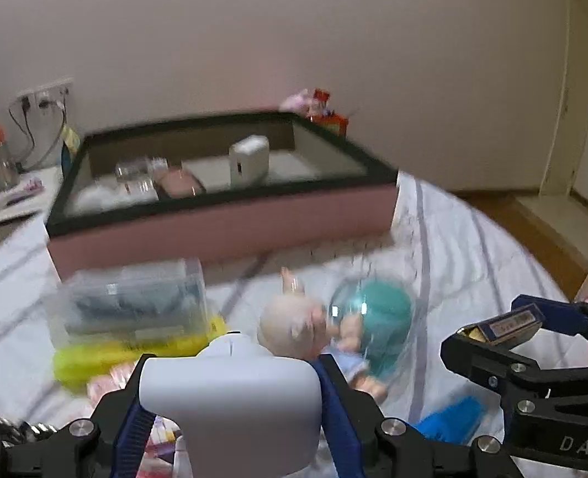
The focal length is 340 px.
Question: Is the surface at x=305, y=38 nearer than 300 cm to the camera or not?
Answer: yes

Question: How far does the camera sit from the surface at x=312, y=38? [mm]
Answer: 1303 mm, roughly.

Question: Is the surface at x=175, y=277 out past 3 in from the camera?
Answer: yes

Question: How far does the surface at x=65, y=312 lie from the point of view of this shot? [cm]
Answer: Approximately 15.4 cm.

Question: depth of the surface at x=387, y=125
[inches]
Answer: It's 66.4 in away.

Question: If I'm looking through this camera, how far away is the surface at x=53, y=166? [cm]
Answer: Approximately 110.6 cm.

